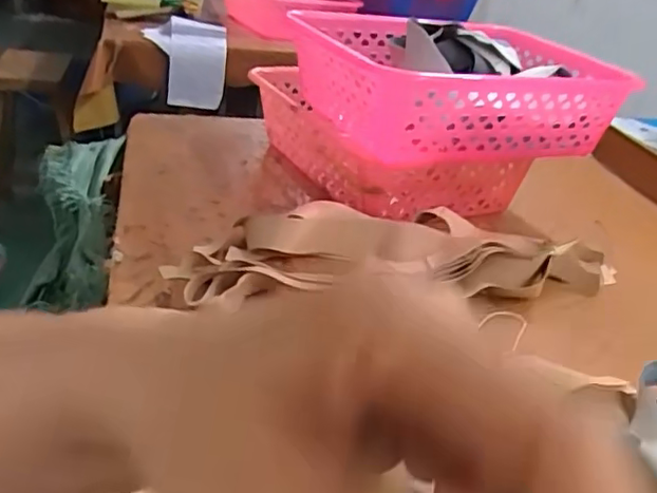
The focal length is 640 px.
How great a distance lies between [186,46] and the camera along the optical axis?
5.141ft

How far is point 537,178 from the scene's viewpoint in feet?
3.69

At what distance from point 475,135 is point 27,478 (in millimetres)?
622

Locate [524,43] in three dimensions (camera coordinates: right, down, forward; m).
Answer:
(0.301, -0.312, 0.958)

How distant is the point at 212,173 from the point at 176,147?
9.7 centimetres

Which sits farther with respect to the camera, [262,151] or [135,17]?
[135,17]

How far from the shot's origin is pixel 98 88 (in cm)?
150.6

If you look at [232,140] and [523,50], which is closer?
[523,50]

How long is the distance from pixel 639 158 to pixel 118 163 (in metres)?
0.88

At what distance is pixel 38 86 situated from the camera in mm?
1711

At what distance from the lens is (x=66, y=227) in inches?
39.31

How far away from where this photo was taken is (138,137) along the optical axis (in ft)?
3.38

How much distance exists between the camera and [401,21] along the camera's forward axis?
910 millimetres

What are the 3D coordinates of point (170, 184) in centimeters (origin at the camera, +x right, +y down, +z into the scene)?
(-21.9, -8.8, 91.8)

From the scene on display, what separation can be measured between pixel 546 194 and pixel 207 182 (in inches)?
22.52

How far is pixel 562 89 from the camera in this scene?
74.8 cm

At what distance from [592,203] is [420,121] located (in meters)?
0.50

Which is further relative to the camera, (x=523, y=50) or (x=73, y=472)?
(x=523, y=50)

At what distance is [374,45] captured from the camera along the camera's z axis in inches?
36.96

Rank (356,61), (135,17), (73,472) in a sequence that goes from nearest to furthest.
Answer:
(73,472)
(356,61)
(135,17)

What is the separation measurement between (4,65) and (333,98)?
136.1 cm

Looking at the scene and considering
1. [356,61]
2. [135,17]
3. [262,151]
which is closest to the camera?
[356,61]

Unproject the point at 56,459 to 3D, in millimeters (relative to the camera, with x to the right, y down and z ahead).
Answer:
(-94, 74, 234)
